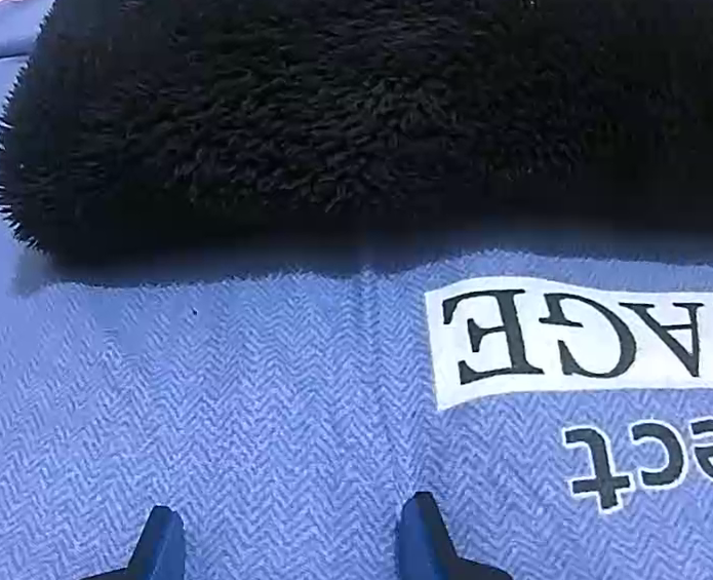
What's the distance to pixel (60, 312) from the camera position? Reply in plain English.
Estimated at 6.7 inches.
Where in the image can you see the blue printed bedsheet?
(284, 411)
